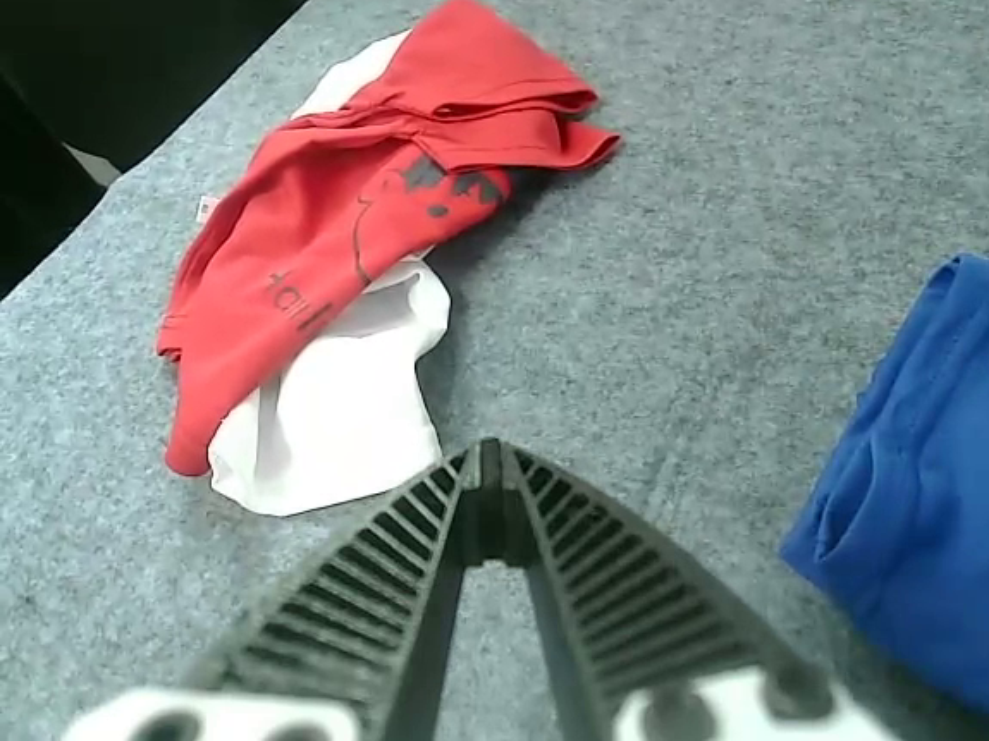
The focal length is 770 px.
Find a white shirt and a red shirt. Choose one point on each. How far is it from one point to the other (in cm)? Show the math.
White shirt: at (346, 408), depth ≈ 32.1 cm
Red shirt: at (368, 208), depth ≈ 36.5 cm
Difference in the image plane ≈ 8.9 cm
Depth difference = 36.5 − 32.1 = 4.4 cm
Straight-line distance = √(difference in the image plane² + depth difference²) = √(8.9² + 4.4²) = 9.9 cm
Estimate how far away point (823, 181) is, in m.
0.377
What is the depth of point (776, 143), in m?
0.397
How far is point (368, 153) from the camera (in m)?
0.398
